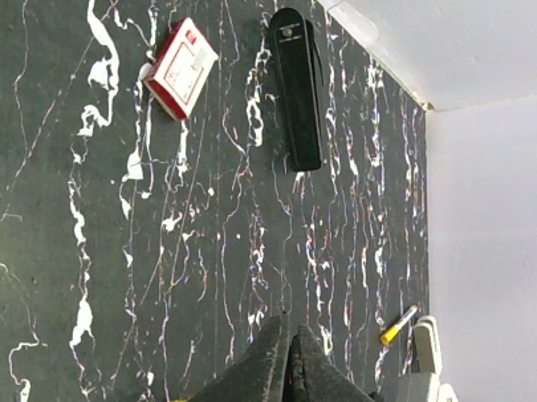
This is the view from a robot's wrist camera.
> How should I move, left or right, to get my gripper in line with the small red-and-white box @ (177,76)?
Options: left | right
left
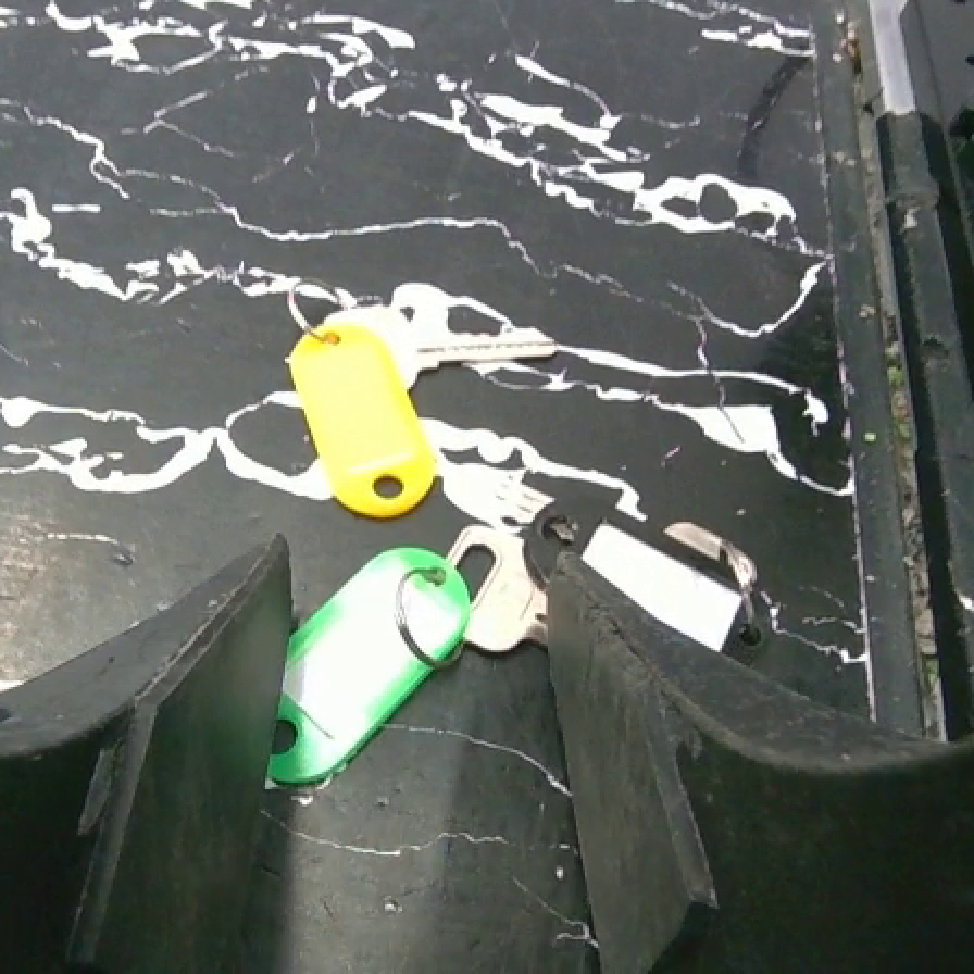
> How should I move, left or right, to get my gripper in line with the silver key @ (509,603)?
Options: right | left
right
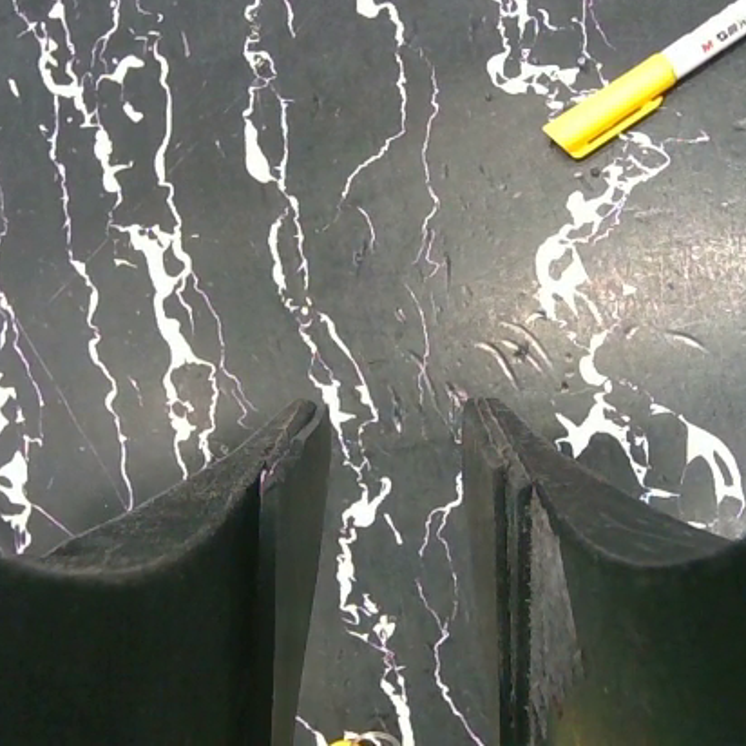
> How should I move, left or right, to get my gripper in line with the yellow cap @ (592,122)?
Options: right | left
right
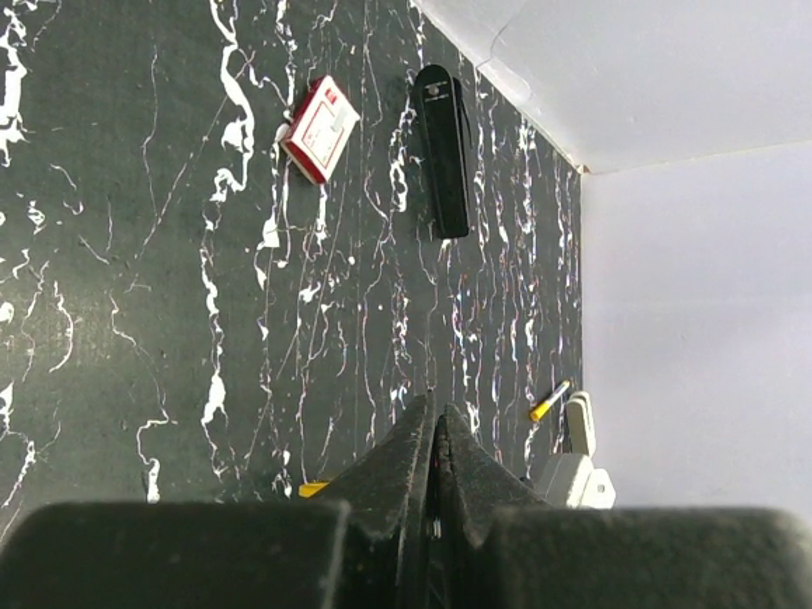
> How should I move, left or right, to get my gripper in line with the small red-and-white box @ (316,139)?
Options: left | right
left
